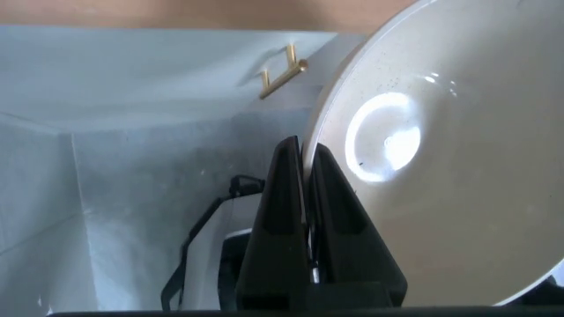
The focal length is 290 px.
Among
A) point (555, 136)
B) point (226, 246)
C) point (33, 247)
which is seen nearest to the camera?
point (555, 136)

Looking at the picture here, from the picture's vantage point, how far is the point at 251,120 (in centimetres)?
96.5

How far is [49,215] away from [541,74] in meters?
0.783

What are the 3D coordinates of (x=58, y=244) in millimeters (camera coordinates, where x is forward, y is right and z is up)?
(623, -490, -184)

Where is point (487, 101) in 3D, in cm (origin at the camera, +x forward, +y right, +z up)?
(15.5, 11.3, 3.3)

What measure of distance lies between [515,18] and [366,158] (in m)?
0.092

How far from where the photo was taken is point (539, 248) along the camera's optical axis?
0.143m

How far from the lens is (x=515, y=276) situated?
14.5 cm

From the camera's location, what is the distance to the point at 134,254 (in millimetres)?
857

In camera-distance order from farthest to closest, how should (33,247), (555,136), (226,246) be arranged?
(226,246) → (33,247) → (555,136)

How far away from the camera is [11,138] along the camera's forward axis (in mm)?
489

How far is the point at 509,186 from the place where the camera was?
156mm

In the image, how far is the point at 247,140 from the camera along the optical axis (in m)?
0.965

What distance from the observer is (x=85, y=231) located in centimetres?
79.9

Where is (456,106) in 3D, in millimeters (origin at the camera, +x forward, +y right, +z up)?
(162, 100, 31)

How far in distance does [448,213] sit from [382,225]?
4.0 centimetres

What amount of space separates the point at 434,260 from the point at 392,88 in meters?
0.098

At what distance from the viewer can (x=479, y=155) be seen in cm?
16.4

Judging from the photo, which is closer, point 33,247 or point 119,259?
point 33,247

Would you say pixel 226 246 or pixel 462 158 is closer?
pixel 462 158

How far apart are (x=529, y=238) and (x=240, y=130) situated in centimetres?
86.1

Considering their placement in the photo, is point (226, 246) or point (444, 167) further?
point (226, 246)

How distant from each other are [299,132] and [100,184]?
0.652m
